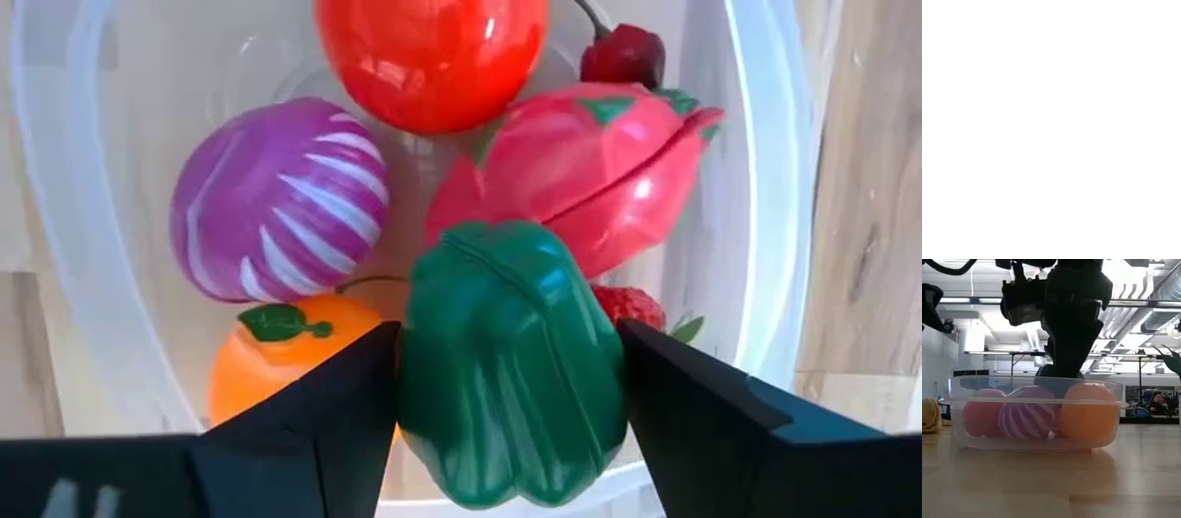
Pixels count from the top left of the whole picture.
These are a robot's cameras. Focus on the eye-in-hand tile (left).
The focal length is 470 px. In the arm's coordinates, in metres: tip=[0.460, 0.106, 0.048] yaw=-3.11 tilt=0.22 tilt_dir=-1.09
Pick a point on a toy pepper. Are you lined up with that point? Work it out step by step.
Toy pepper: pixel (505, 361)
Where the gripper would land: (514, 340)
Offset right in the picture ~ -0.002 m
Offset up in the picture ~ 0.005 m (measured parallel to the ground, though from here the point appears below the landing spot)
Picture right, in the arm's axes = (cos(yaw), sin(yaw)) = (cos(-3.11), sin(-3.11)) = (-1.000, -0.032)
Picture up, in the arm's axes = (-sin(yaw), cos(yaw)) = (0.032, -1.000)
Move = offset right * picture right + offset up * picture up = -0.002 * (-1.000, -0.032) + 0.005 * (0.032, -1.000) = (0.002, -0.005) m
New position = tip + move = (0.460, 0.106) + (0.002, -0.005) = (0.462, 0.101) m
Length of the move = sqrt(0.002**2 + (-0.005)**2) = 0.005 m
Lined up (within 0.02 m)? 0.005 < 0.02, so yes
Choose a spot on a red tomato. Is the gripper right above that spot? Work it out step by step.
Red tomato: pixel (429, 59)
Where the gripper would land: (514, 340)
Offset right in the picture ~ -0.020 m
Offset up in the picture ~ 0.062 m
Picture right, in the arm's axes = (cos(yaw), sin(yaw)) = (cos(-3.11), sin(-3.11)) = (-1.000, -0.032)
Picture up, in the arm's axes = (-sin(yaw), cos(yaw)) = (0.032, -1.000)
Move = offset right * picture right + offset up * picture up = -0.020 * (-1.000, -0.032) + 0.062 * (0.032, -1.000) = (0.022, -0.061) m
New position = tip + move = (0.460, 0.106) + (0.022, -0.061) = (0.482, 0.045) m
Length of the move = sqrt(0.022**2 + (-0.061)**2) = 0.065 m
Lined up (within 0.02 m)? 0.065 >= 0.02, so no
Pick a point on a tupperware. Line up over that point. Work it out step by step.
Tupperware: pixel (764, 173)
Where the gripper would land: (514, 340)
Offset right in the picture ~ 0.077 m
Offset up in the picture ~ 0.040 m
Picture right, in the arm's axes = (cos(yaw), sin(yaw)) = (cos(-3.11), sin(-3.11)) = (-1.000, -0.032)
Picture up, in the arm's axes = (-sin(yaw), cos(yaw)) = (0.032, -1.000)
Move = offset right * picture right + offset up * picture up = 0.077 * (-1.000, -0.032) + 0.040 * (0.032, -1.000) = (-0.076, -0.042) m
New position = tip + move = (0.460, 0.106) + (-0.076, -0.042) = (0.384, 0.064) m
Length of the move = sqrt((-0.076)**2 + (-0.042)**2) = 0.087 m
Lined up before moving (within 0.02 m)? 0.087 >= 0.02, so no
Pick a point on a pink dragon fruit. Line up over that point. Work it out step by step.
Pink dragon fruit: pixel (576, 173)
Where the gripper would land: (514, 340)
Offset right in the picture ~ 0.012 m
Offset up in the picture ~ 0.039 m
Picture right, in the arm's axes = (cos(yaw), sin(yaw)) = (cos(-3.11), sin(-3.11)) = (-1.000, -0.032)
Picture up, in the arm's axes = (-sin(yaw), cos(yaw)) = (0.032, -1.000)
Move = offset right * picture right + offset up * picture up = 0.012 * (-1.000, -0.032) + 0.039 * (0.032, -1.000) = (-0.011, -0.039) m
New position = tip + move = (0.460, 0.106) + (-0.011, -0.039) = (0.449, 0.067) m
Length of the move = sqrt((-0.011)**2 + (-0.039)**2) = 0.041 m
Lined up before moving (within 0.02 m)? 0.041 >= 0.02, so no
